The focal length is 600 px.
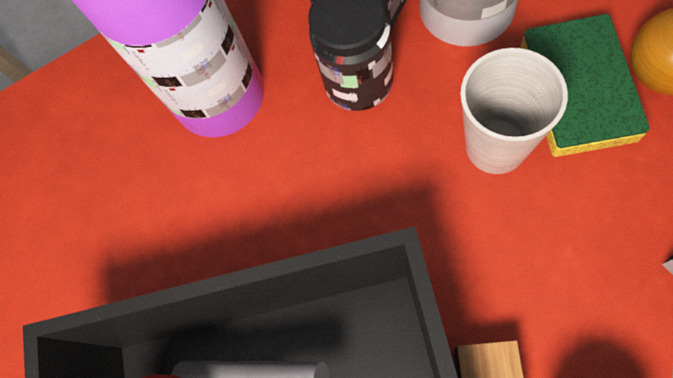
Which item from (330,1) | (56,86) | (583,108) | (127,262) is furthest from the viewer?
(56,86)

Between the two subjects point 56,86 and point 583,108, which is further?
point 56,86

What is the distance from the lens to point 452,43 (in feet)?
1.784

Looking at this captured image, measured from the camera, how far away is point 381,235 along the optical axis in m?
0.373

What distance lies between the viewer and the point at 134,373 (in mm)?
483

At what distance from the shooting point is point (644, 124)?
0.472 metres

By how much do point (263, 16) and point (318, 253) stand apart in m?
0.298

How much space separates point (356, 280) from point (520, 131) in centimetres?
19.2

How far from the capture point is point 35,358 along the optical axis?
0.376 meters

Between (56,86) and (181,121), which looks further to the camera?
(56,86)

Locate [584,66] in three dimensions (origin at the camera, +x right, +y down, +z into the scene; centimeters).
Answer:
(20.6, -10.2, 49.4)

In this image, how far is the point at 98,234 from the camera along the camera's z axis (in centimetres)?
52.9

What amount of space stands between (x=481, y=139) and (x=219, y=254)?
0.778 feet

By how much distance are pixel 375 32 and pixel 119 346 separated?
0.319m

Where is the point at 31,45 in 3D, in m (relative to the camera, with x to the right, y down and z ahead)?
(-0.867, -0.409, 1.697)

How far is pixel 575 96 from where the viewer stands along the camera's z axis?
0.487 m

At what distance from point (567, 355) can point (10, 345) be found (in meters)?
0.455

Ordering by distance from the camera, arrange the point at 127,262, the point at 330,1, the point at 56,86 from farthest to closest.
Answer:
1. the point at 56,86
2. the point at 127,262
3. the point at 330,1

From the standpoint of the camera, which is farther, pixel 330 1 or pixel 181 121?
pixel 181 121

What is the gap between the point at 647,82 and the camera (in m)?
0.480

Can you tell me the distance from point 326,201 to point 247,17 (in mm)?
207

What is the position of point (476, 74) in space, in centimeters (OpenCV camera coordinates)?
(10.3, -8.4, 43.7)

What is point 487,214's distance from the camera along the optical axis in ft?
1.611
